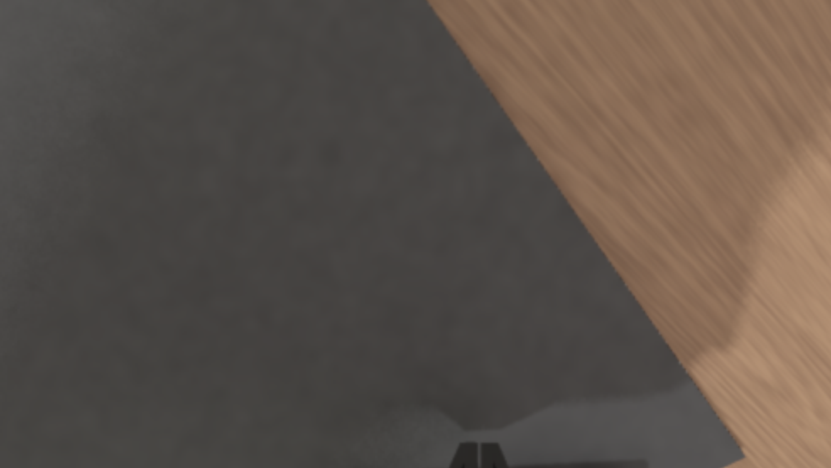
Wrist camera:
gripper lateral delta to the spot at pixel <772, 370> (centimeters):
right by 7
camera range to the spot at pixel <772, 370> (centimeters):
12
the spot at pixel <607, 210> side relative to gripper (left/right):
right
